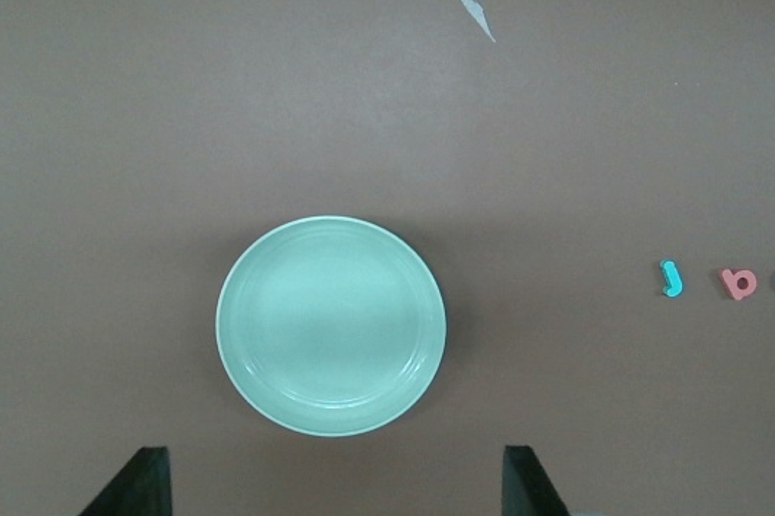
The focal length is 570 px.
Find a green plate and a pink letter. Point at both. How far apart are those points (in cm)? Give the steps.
Green plate: pixel (332, 320), depth ~ 50.5 cm
Pink letter: pixel (739, 282), depth ~ 50.4 cm
Difference across the image ~ 36.8 cm
Depth difference = 50.5 - 50.4 = 0.1 cm
Total distance = sqrt(difference across the image**2 + depth difference**2) = sqrt(36.8**2 + 0.1**2) = 36.8 cm
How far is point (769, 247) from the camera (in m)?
0.498
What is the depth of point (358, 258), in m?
0.495
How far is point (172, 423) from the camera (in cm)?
52.7
